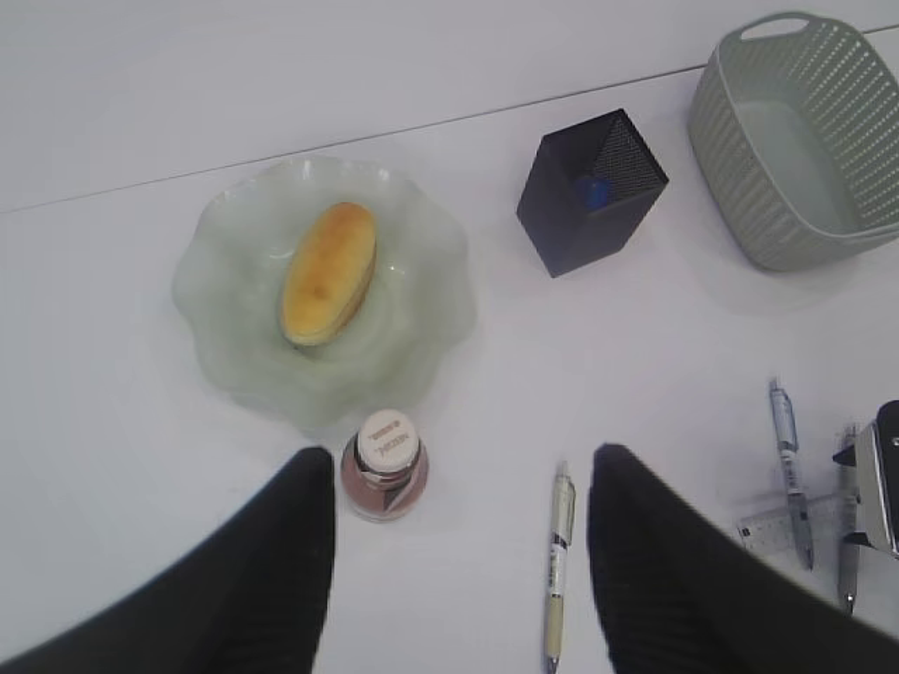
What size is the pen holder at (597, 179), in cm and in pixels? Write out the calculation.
Actual size ≈ 11.8 cm
Opposite edges: (524, 225), (650, 154)
Apparent size = sqrt((650 - 524)^2 + (225 - 154)^2) = 145 px
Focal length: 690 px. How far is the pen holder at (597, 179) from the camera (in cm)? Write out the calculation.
Distance from the camera = focal length * actual size / apparent size = 690 * 11.8 / 145 = 56.2 cm
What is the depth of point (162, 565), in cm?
47.7
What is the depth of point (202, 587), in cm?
7.7
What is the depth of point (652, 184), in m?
0.521
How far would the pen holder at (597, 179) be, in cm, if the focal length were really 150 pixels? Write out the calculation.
Distance from the camera = focal length * actual size / apparent size = 150 * 11.8 / 145 = 12.2 cm
